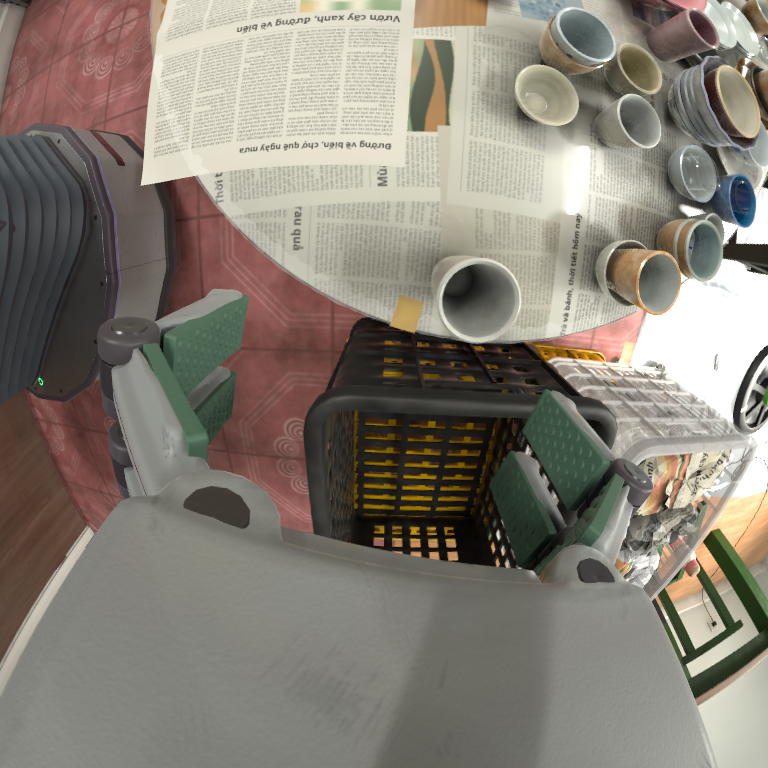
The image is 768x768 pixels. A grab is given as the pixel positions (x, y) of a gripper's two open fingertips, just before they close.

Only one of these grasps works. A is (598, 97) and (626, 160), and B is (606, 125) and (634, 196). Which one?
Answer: A

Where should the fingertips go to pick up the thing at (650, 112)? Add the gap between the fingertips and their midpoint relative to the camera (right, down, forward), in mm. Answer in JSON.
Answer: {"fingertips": [[606, 91], [637, 160]], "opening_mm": 78, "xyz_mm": [238, -257, 225]}

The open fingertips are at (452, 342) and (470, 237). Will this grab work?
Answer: Yes

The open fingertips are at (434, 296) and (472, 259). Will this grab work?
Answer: No

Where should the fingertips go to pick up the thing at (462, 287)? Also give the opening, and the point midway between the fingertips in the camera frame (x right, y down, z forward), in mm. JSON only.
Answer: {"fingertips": [[429, 319], [492, 249]], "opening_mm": 84, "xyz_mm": [67, -87, 293]}

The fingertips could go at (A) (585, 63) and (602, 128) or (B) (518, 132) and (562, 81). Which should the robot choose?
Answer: B

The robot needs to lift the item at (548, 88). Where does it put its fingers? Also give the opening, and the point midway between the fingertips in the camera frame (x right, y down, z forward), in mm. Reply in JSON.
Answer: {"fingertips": [[506, 71], [564, 136]], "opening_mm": 86, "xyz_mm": [149, -274, 243]}

